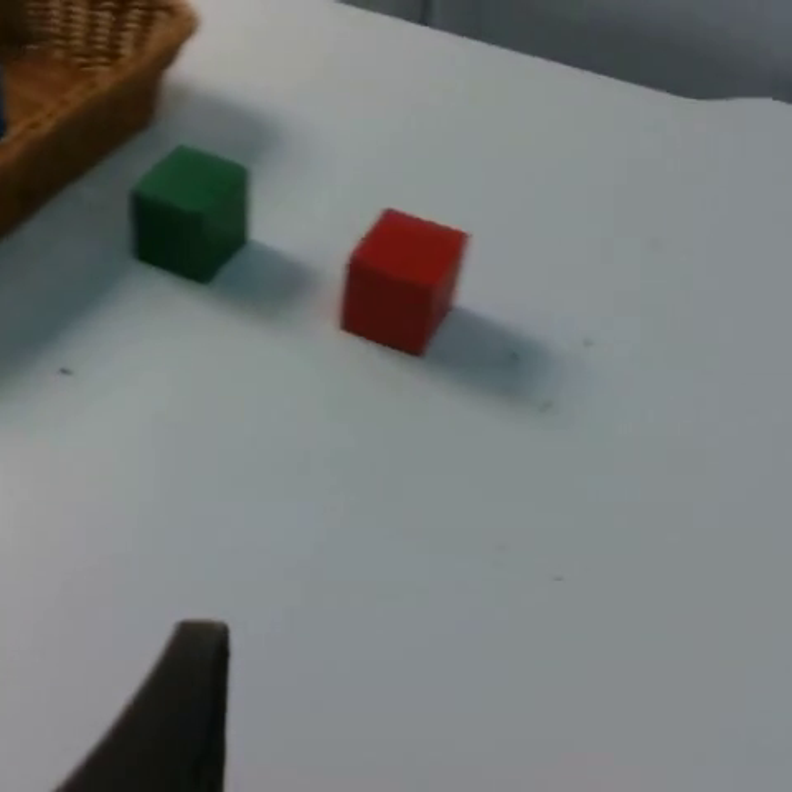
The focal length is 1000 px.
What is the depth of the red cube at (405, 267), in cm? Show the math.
Real size ≈ 6.8 cm
Opposite edges: (381, 342), (421, 220)
Size in the image = sqrt((421 - 381)^2 + (342 - 220)^2) = 128 px
Distance = focal length * real size / size in the image = 1000 * 6.8 / 128 = 53.1 cm
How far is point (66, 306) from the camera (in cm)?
56.9
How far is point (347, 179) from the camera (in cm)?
64.9
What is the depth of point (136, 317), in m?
0.563
